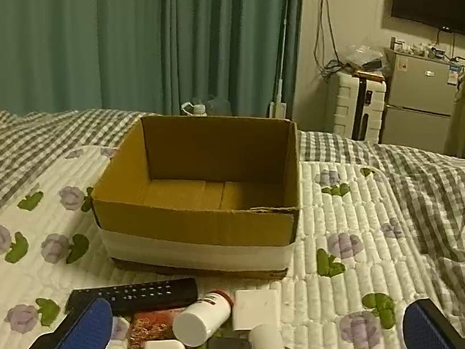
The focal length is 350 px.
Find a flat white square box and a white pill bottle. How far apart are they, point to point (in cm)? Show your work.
Flat white square box: pixel (256, 309), depth ≈ 35.3 cm
White pill bottle: pixel (202, 318), depth ≈ 30.4 cm
Offset across the image ≈ 4.9 cm
Depth offset = 35.3 - 30.4 = 4.9 cm
Distance = √(offset across the image² + depth offset²) = √(4.9² + 4.9²) = 6.9 cm
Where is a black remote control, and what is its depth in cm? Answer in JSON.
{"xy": [133, 294], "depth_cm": 35.8}
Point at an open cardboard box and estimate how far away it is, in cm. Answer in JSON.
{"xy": [197, 232], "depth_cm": 34.7}
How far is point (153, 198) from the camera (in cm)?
50.9
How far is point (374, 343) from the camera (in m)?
0.307
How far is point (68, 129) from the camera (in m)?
0.625
